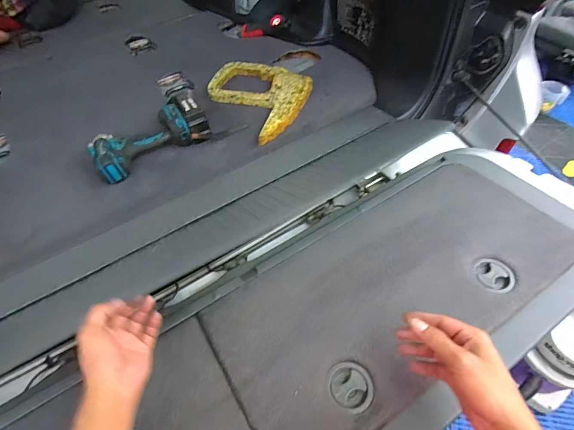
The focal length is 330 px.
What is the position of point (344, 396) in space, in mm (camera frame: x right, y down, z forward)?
(73, 230, 422)

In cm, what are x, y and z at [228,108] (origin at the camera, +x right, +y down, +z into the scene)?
(-14.6, -26.5, 82.6)

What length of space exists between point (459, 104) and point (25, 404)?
3.122ft

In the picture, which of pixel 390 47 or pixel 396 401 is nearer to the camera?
pixel 396 401

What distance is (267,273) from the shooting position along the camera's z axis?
1.782ft

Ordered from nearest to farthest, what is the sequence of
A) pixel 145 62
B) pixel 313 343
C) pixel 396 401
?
pixel 396 401 → pixel 313 343 → pixel 145 62

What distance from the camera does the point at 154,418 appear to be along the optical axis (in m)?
0.423

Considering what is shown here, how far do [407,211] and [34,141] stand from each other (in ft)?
2.908

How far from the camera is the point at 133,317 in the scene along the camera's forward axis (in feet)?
1.435

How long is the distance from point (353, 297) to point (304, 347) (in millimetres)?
103

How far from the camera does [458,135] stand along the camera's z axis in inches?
30.67

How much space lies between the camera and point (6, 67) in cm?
107.0

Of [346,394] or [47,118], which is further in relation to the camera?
[47,118]

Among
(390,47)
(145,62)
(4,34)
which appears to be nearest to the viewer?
(390,47)

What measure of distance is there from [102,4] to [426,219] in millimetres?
1566

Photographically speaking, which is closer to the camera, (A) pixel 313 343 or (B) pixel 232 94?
(A) pixel 313 343

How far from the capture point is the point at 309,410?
41.0cm

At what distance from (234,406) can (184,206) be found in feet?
1.168

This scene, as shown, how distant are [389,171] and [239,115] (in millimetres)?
375

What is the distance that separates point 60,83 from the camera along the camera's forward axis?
997 millimetres

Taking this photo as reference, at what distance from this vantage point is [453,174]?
642 mm

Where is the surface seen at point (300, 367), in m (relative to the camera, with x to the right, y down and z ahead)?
(0.018, 0.203, 0.442)

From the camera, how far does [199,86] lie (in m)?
0.887
